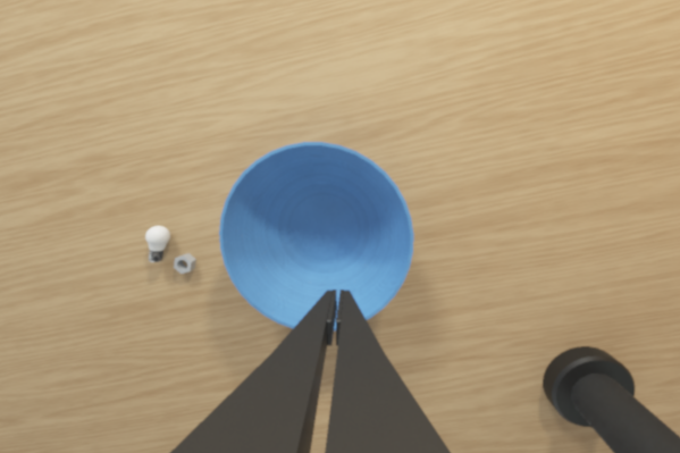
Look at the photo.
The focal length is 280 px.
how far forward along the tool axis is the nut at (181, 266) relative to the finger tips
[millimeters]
172 millimeters from the fingertips.
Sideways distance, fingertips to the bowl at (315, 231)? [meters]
Roughly 0.038 meters left.
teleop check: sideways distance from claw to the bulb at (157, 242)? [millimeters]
210 millimeters left, more or less.
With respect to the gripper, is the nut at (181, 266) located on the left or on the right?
Left, as far as I can tell.
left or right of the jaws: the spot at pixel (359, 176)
Going by the photo, right.
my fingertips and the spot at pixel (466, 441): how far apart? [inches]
About 13.8 inches.
